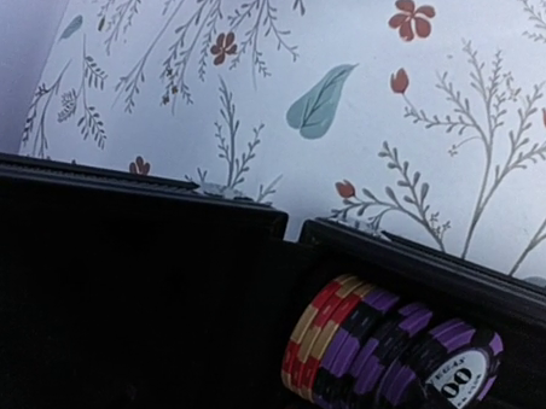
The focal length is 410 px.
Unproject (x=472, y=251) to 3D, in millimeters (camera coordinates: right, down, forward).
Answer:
(63, 15, 120)

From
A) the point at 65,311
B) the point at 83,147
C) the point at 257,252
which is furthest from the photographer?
the point at 83,147

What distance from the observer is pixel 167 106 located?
186mm

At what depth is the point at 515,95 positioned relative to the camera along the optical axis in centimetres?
11.1

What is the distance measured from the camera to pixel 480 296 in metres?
0.09

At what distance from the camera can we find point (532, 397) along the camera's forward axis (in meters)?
0.10

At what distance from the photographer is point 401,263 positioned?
0.10m

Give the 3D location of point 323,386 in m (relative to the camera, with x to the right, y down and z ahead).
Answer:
(0.013, 0.047, 0.100)

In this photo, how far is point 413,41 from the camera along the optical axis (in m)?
0.13

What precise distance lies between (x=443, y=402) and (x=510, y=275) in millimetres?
55

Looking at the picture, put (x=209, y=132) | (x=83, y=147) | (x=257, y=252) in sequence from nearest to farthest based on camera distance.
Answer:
(x=257, y=252) < (x=209, y=132) < (x=83, y=147)

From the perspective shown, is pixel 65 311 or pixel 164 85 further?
pixel 164 85

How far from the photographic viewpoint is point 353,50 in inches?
5.48

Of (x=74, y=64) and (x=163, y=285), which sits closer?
(x=163, y=285)

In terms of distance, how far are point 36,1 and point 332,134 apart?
24.4 centimetres

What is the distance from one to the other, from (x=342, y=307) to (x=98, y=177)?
0.224 feet

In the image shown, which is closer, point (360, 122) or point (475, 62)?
point (475, 62)

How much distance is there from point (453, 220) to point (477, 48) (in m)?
0.06

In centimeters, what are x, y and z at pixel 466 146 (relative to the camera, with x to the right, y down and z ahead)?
(6.2, -1.8, 12.0)

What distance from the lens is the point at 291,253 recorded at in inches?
4.48

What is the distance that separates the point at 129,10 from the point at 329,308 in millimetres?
193

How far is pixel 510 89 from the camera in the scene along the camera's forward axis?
4.41 inches
